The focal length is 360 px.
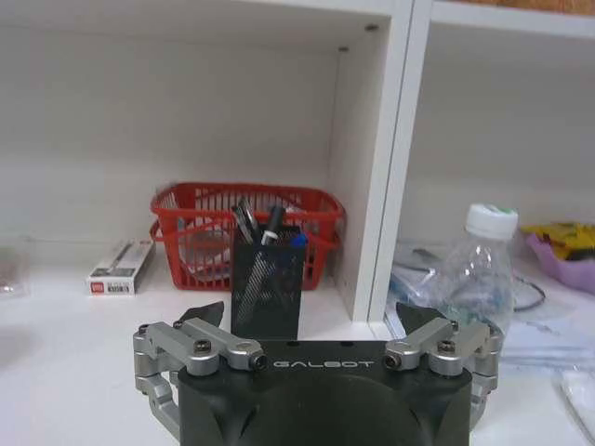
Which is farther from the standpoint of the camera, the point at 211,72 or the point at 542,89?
the point at 542,89

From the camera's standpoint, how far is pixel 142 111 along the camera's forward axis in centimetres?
56.7

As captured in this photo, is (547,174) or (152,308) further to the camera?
(547,174)

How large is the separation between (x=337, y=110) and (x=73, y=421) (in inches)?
19.75

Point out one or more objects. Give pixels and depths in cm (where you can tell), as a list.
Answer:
- red basket [196, 224]: 44.2 cm
- black mesh pen holder [266, 293]
- white cap [491, 222]: 25.2 cm

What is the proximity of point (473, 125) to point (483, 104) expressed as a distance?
0.038 meters

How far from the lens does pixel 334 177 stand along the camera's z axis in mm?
571

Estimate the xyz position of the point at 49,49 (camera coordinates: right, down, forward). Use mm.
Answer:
(-357, -260, 528)

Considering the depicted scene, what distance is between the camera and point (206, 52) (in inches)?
21.62

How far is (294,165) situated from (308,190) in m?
0.048

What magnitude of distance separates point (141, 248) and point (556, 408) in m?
0.538

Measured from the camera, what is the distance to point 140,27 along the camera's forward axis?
18.09 inches

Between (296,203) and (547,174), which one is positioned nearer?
(296,203)

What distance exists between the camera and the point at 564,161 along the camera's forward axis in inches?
25.98

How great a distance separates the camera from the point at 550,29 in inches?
14.07

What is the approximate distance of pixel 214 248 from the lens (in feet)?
1.496

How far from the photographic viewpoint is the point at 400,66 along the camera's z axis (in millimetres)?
352

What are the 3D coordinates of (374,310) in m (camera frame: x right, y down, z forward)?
(0.097, 0.102, 0.436)
